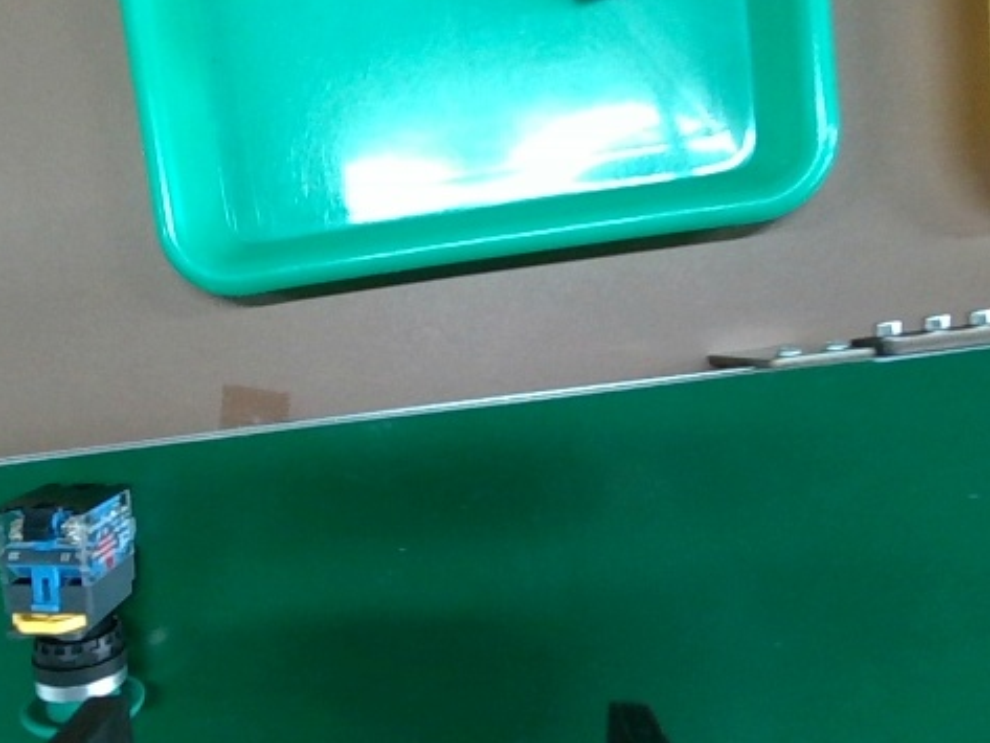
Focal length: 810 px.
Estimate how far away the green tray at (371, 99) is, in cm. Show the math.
Actual span ≈ 25.3 cm
Edges: (141, 108), (836, 108)
Apparent span = 836 - 141 = 695 px
Distance from the camera = focal length × actual span / apparent span = 810 × 25.3 / 695 = 29.5 cm
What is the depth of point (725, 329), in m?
0.32
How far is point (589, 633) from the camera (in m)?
0.27
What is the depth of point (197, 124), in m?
0.32
